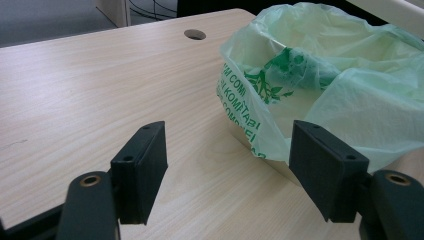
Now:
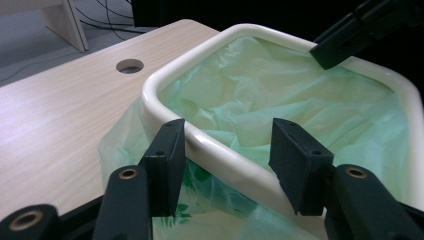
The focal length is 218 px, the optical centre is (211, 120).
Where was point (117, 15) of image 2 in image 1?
[161, 7]
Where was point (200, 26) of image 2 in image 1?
[251, 15]
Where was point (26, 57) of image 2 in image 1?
[76, 31]
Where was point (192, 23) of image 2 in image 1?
[245, 12]
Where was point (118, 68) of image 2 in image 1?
[185, 34]
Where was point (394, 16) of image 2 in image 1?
out of view
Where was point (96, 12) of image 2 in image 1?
[142, 1]
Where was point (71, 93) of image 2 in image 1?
[151, 44]
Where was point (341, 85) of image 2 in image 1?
[386, 50]
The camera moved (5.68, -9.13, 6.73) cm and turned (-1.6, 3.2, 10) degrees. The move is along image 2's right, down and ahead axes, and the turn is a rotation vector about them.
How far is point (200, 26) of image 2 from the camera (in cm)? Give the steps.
Same point in image 1: (251, 15)
Lens distortion: small
Without the rotation = (251, 15) rotated by (1.6, -3.2, -10) degrees = (220, 4)
Disparity in y = 4 − 26 = -22 px
Pixels from centre = 4 − 120 = -116 px
Depth = (focal length × move down − pixels from centre × move ahead) ÷ disparity = (218 × (-9.13) − (-116) × 6.73) ÷ (-22) = (-1990.34 − (-780.68)) ÷ (-22) = -1209.66 ÷ (-22) = 55.0 cm
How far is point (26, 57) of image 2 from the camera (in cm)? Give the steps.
Same point in image 1: (76, 31)
Lens distortion: small
Without the rotation = (76, 31) rotated by (1.6, -3.2, -10) degrees = (42, 47)
Disparity in x = 42 − 26 = 16 px
Pixels from centre = 42 − 211 = -169 px
Depth = (focal length × move right − pixels from centre × move ahead) ÷ disparity = (218 × 5.68 − (-169) × 6.73) ÷ 16 = (1238.24 − (-1137.37)) ÷ 16 = 2375.61 ÷ 16 = 148.5 cm
